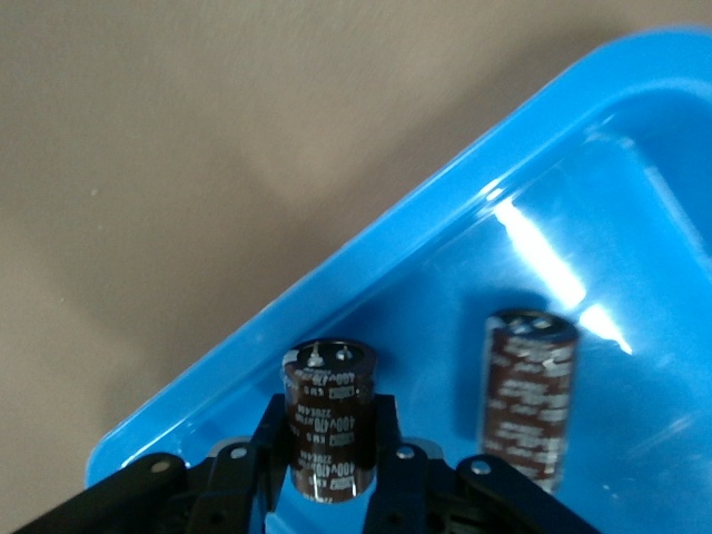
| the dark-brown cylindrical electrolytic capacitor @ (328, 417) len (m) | 0.05 |
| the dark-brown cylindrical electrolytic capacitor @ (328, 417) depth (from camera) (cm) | 13 |
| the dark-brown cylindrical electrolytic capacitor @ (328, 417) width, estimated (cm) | 3 |
